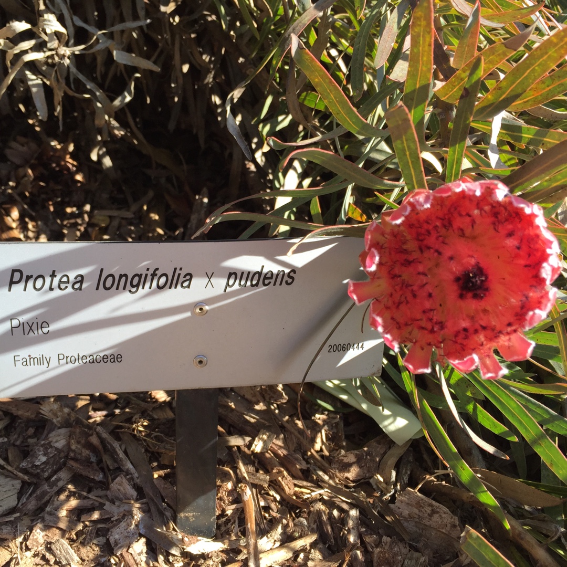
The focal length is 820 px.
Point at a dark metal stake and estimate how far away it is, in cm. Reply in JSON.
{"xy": [197, 460], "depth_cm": 40.8}
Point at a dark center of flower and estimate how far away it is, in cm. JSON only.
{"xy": [473, 282], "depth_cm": 31.3}
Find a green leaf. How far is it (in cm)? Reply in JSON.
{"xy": [458, 461], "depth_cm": 38.2}
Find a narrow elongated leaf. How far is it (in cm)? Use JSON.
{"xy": [275, 194], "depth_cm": 37.8}
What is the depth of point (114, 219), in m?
0.54
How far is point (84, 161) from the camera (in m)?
0.55
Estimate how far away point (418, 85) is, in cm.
33.2
